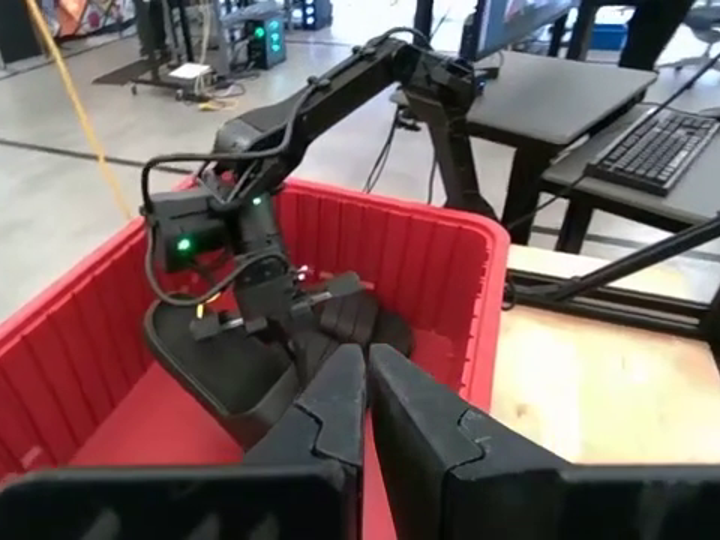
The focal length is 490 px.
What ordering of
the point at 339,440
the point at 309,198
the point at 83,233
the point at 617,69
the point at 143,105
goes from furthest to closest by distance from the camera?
1. the point at 143,105
2. the point at 83,233
3. the point at 617,69
4. the point at 309,198
5. the point at 339,440

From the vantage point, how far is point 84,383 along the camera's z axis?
508mm

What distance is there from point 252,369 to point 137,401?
0.20 m

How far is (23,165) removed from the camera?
10.092 ft

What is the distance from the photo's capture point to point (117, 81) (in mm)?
4573

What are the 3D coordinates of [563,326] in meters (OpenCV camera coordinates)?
(0.317, 0.089, 0.791)

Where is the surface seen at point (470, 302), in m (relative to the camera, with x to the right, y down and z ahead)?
(0.147, 0.044, 0.671)

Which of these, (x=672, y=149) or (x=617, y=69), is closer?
(x=672, y=149)

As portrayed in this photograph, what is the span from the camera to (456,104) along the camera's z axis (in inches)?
22.41

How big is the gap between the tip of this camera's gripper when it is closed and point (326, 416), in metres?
0.04

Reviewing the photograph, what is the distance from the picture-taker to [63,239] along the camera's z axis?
238.6 centimetres

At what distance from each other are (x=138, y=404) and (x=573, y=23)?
3894 mm

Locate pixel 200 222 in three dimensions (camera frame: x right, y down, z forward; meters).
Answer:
(-0.152, -0.045, 0.449)

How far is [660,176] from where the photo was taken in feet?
3.36

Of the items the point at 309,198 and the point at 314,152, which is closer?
the point at 309,198

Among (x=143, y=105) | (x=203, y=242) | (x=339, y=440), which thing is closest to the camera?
(x=339, y=440)

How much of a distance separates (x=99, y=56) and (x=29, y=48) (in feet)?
2.35

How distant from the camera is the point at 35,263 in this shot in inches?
87.08

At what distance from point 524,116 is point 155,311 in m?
0.97

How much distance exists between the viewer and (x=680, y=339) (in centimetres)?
77.4

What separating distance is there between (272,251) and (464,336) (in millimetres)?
326

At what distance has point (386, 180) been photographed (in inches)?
119.08

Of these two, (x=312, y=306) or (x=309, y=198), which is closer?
(x=312, y=306)

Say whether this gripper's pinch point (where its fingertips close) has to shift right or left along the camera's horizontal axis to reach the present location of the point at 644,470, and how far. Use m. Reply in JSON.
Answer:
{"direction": "right", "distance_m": 0.021}

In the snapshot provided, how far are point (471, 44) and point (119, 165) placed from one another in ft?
9.17

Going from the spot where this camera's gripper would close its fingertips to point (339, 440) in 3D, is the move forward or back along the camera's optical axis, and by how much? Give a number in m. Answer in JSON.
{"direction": "back", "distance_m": 0.046}

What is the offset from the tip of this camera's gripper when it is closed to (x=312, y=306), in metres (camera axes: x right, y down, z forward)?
(-0.050, 0.017, 0.385)
